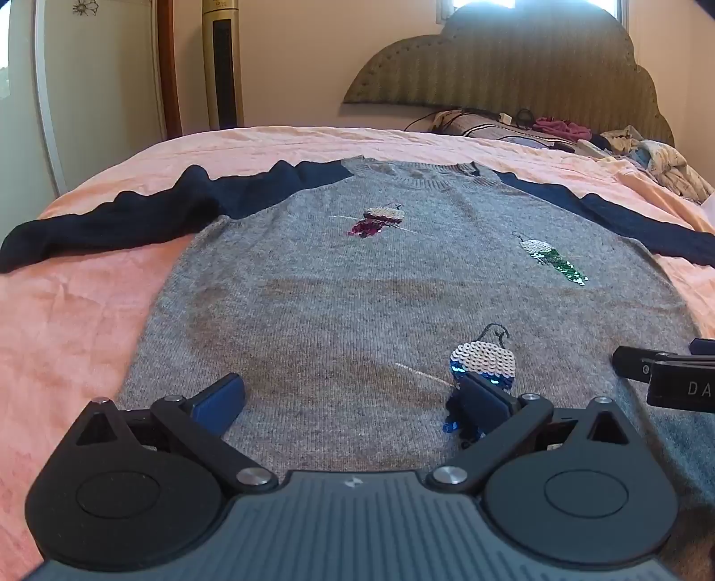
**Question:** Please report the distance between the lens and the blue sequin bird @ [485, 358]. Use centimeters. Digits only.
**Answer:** 15.6

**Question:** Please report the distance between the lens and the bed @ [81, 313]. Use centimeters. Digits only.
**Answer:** 17.4

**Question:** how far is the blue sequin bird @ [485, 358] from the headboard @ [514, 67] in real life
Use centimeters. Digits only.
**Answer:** 149.7

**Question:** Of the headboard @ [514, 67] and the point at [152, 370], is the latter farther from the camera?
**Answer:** No

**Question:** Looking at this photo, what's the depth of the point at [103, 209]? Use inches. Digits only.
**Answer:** 11.3

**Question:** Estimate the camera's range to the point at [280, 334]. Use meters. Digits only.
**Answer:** 0.165

